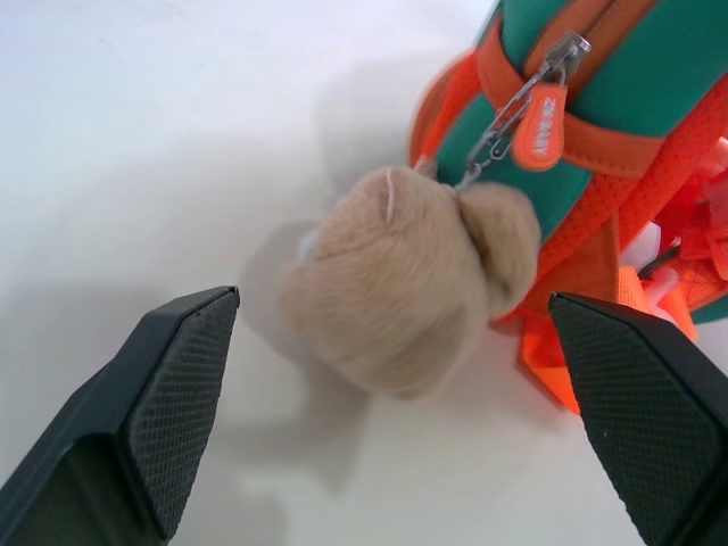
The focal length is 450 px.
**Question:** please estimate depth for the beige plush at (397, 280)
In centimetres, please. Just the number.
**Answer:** 12.1

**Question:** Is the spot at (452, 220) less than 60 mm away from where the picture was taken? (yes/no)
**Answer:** No

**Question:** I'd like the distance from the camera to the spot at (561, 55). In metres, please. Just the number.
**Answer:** 0.118

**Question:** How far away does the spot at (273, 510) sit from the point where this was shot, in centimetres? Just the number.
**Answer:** 12.9

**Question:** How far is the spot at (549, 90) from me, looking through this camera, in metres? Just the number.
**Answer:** 0.117

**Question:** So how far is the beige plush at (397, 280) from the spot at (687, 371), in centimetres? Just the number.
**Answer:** 6.9

